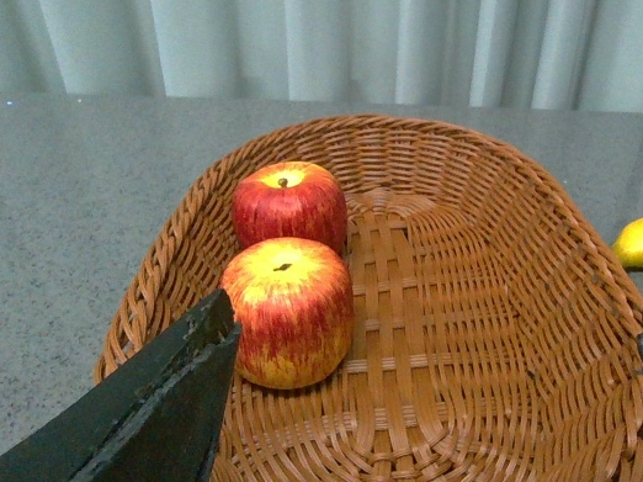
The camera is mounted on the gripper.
(1) How far left/right must the TCP travel to sit in line with the red-and-yellow apple seen at x=291, y=199? Use a full sentence.
Solution: I need to move sideways to line up with the red-and-yellow apple seen at x=291, y=199, and the move is 6.3 cm left.
(2) What's the left-right and up-down distance between where the gripper is pointing and the apple basket seen at x=493, y=365? Use a full sentence.
Solution: In the wrist camera view, aligning the jaws with the apple basket seen at x=493, y=365 takes a move of 4.9 cm right and 14.2 cm down.
(3) Along the gripper's pointing direction, would the red-and-yellow apple seen at x=291, y=199 lie beyond a 30 cm advance?
Solution: No.
(4) Forward gap along the gripper's axis between gripper tips and the apple basket seen at x=493, y=365? Use a full sentence.
Solution: Along the gripper's pointing direction, the apple basket seen at x=493, y=365 lies ahead of the fingertips by 10.4 cm.
